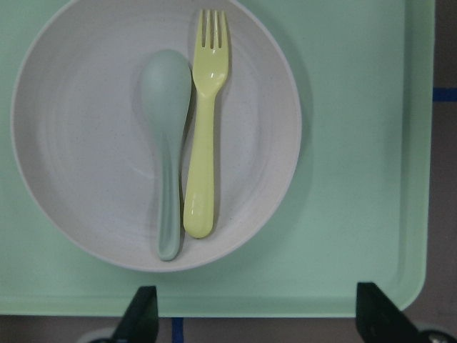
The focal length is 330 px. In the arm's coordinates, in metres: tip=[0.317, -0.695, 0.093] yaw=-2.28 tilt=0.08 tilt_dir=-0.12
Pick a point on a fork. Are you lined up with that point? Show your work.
Fork: at (210, 71)
Where the gripper would land: (252, 242)
Error right in the picture ~ -0.026 m
Error up in the picture ~ 0.128 m
Picture right, in the arm's axes = (cos(yaw), sin(yaw)) = (cos(-2.28), sin(-2.28)) = (-0.651, -0.759)
Picture up, in the arm's axes = (-sin(yaw), cos(yaw)) = (0.759, -0.651)
Move = error right * picture right + error up * picture up = -0.026 * (-0.651, -0.759) + 0.128 * (0.759, -0.651) = (0.114, -0.064) m
Target = tip + move = (0.317, -0.695) + (0.114, -0.064) = (0.431, -0.759) m
Length of the move = sqrt(0.114**2 + (-0.064)**2) = 0.131 m
Lined up (within 0.02 m)? 0.131 >= 0.02, so no
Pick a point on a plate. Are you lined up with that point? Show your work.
Plate: at (84, 153)
Where the gripper would land: (252, 242)
Error right in the picture ~ -0.126 m
Error up in the picture ~ 0.072 m
Picture right, in the arm's axes = (cos(yaw), sin(yaw)) = (cos(-2.28), sin(-2.28)) = (-0.651, -0.759)
Picture up, in the arm's axes = (-sin(yaw), cos(yaw)) = (0.759, -0.651)
Move = error right * picture right + error up * picture up = -0.126 * (-0.651, -0.759) + 0.072 * (0.759, -0.651) = (0.137, 0.049) m
Target = tip + move = (0.317, -0.695) + (0.137, 0.049) = (0.454, -0.646) m
Length of the move = sqrt(0.137**2 + 0.049**2) = 0.145 m
Lined up (within 0.02 m)? 0.145 >= 0.02, so no
